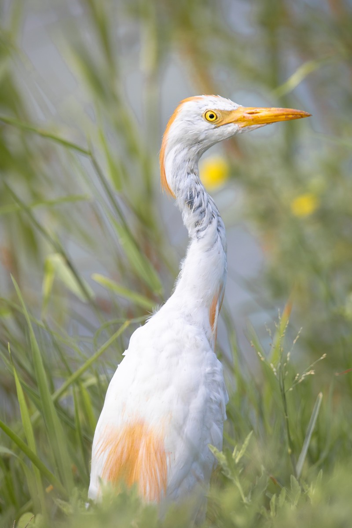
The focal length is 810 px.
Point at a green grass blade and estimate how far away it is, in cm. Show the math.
Pixel: (48, 407)
Endpoints: (12, 277), (69, 489)
Size in pixels = √((69 - 12)² + (489 - 277)²) = 220 px
Real size ≈ 17.0 cm
Depth = focal length · real size / size in pixels = 810 · 17.0 / 220 = 62.6 cm
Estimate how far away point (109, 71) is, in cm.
88.8
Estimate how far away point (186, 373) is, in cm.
66.1
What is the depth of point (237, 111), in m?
0.723
